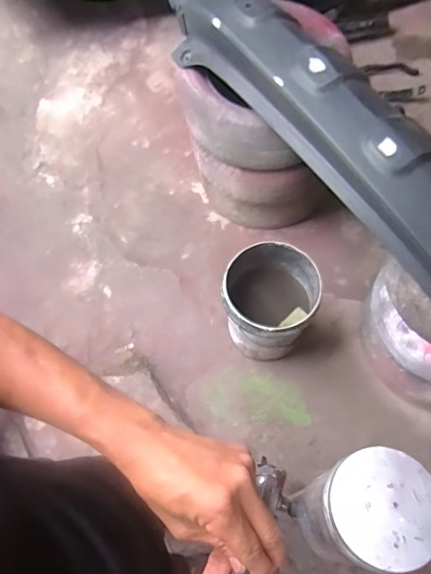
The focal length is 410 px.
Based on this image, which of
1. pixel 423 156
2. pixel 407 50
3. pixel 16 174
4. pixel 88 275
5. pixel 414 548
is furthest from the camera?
pixel 407 50

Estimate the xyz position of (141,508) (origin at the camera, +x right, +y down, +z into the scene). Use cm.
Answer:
(-7.6, 22.7, 37.7)

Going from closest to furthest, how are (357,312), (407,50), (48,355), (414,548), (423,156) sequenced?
1. (414,548)
2. (48,355)
3. (423,156)
4. (357,312)
5. (407,50)

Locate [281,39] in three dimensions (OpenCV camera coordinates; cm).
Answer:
(16.6, -57.4, 116.2)

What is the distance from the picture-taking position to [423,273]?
1.026m

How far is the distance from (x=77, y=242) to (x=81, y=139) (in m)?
0.495

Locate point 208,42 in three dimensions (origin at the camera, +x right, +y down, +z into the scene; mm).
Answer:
(-14, -634, 1312)

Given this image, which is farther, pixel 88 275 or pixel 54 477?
pixel 88 275

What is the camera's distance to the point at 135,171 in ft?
6.236

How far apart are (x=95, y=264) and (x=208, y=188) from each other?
537 millimetres

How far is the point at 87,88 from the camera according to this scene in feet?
6.976

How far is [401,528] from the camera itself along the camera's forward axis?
225 mm

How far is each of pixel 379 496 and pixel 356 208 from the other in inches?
38.35

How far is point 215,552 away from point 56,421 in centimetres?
18.1

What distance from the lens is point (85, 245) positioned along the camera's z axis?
1.777m

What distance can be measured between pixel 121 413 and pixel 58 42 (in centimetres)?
232.3

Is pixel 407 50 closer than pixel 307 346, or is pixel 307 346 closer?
pixel 307 346

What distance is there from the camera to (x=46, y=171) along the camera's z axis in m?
1.923

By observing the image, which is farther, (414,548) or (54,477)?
(54,477)

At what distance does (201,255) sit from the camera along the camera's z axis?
1721mm

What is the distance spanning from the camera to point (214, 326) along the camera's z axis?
5.145 ft

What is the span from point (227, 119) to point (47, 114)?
3.497 ft

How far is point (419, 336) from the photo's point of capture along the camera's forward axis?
114.9cm
